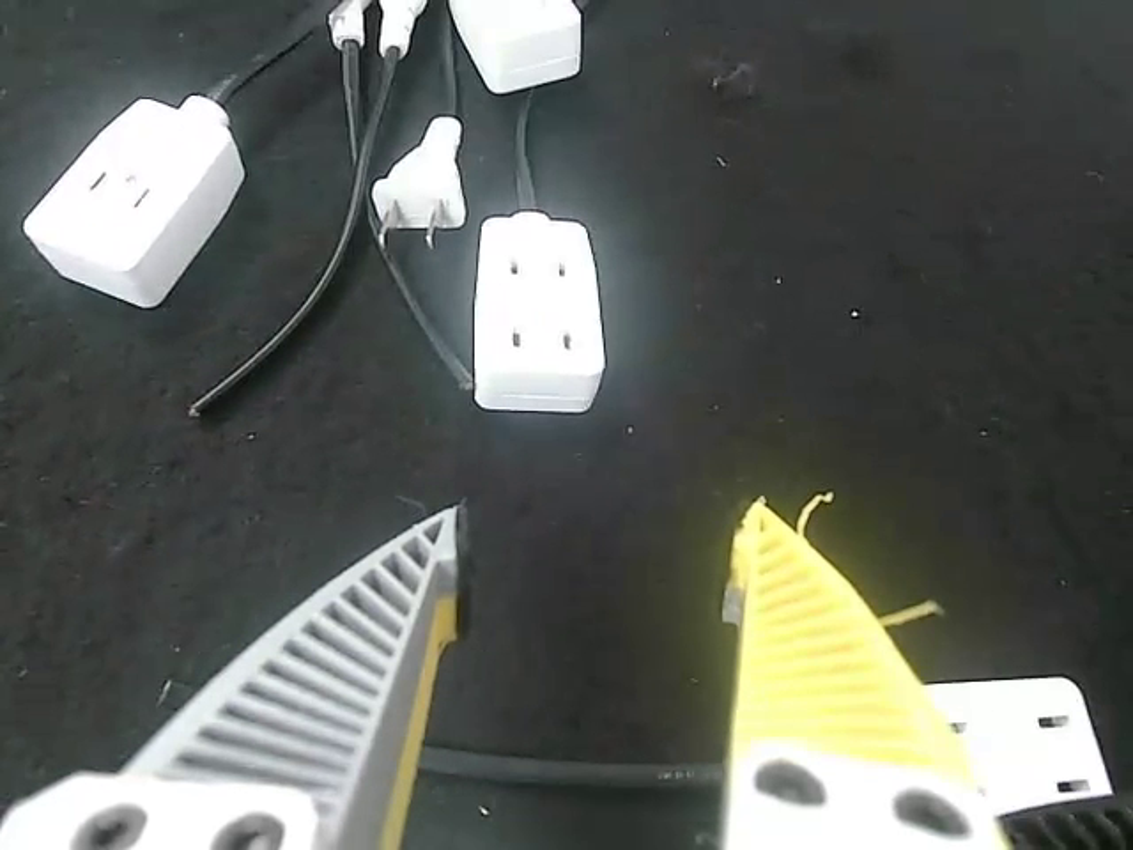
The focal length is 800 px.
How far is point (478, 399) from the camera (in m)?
0.195
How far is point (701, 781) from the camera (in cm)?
16.8
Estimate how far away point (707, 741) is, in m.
0.172
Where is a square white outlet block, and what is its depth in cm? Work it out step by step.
Location: (516, 39)
Endpoints: (464, 47), (581, 47)
Apparent size = 581 - 464 = 117 px
True size ≈ 3.6 cm
Depth = focal length · true size / apparent size = 800 · 3.6 / 117 = 24.6 cm
